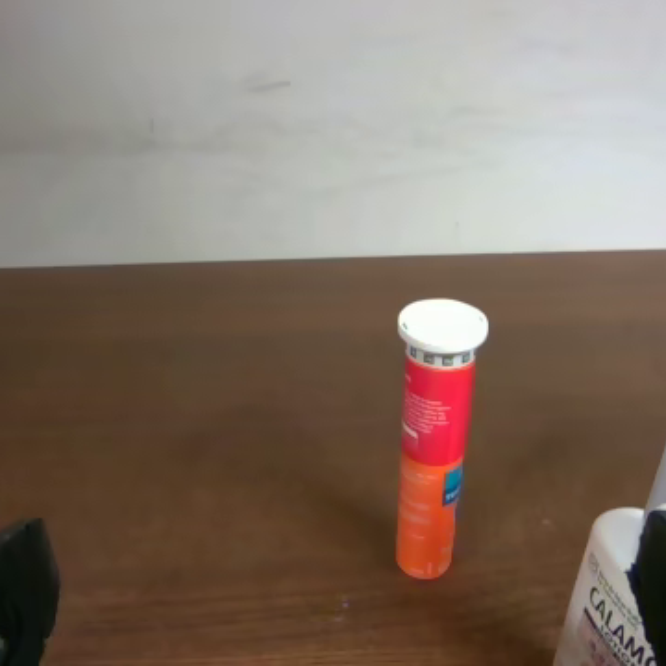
(1) How far away is the container at (435,441) from the hand's fingertips? Round it. Tell me briefly.
Solution: Looks like 6 inches.
